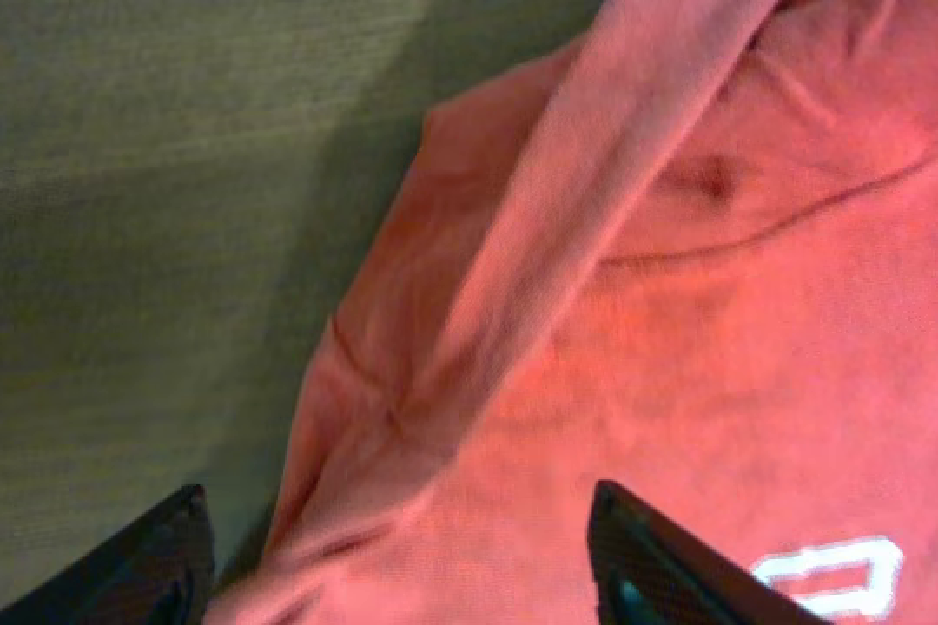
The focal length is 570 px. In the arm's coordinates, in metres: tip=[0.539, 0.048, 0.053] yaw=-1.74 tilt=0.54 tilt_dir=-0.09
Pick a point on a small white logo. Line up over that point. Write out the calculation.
Small white logo: at (872, 552)
Where the gripper would land: (409, 466)
Gap right in the picture ≈ 0.122 m
Gap up in the picture ≈ -0.024 m
Picture right, in the arm's axes = (cos(yaw), sin(yaw)) = (cos(-1.74), sin(-1.74)) = (-0.168, -0.986)
Picture up, in the arm's axes = (-sin(yaw), cos(yaw)) = (0.986, -0.168)
Move = gap right × picture right + gap up × picture up = 0.122 × (-0.168, -0.986) + (-0.024) × (0.986, -0.168) = (-0.044, -0.116) m
Goal = tip + move = (0.539, 0.048) + (-0.044, -0.116) = (0.495, -0.068) m
Length of the move = √((-0.044)² + (-0.116)²) = 0.124 m
Lined up already (within 0.02 m)? 0.124 ≥ 0.02, so no
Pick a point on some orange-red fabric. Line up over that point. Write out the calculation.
Orange-red fabric: at (648, 311)
Where the gripper would land: (409, 466)
Gap right in the picture ≈ 0.063 m
Gap up in the picture ≈ 0.039 m
Picture right, in the arm's axes = (cos(yaw), sin(yaw)) = (cos(-1.74), sin(-1.74)) = (-0.168, -0.986)
Picture up, in the arm's axes = (-sin(yaw), cos(yaw)) = (0.986, -0.168)
Move = gap right × picture right + gap up × picture up = 0.063 × (-0.168, -0.986) + 0.039 × (0.986, -0.168) = (0.028, -0.069) m
Goal = tip + move = (0.539, 0.048) + (0.028, -0.069) = (0.567, -0.021) m
Length of the move = √(0.028² + (-0.069)²) = 0.074 m
Lined up already (within 0.02 m)? 0.074 ≥ 0.02, so no
